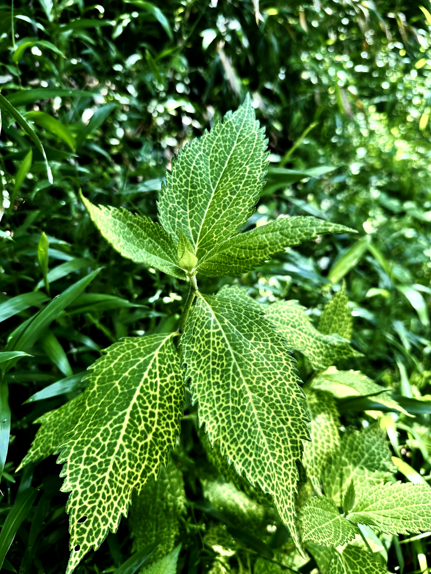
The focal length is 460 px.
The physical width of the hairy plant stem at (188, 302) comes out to 3 mm.
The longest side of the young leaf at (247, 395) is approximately 83 mm.
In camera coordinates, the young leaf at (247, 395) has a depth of 146 mm.
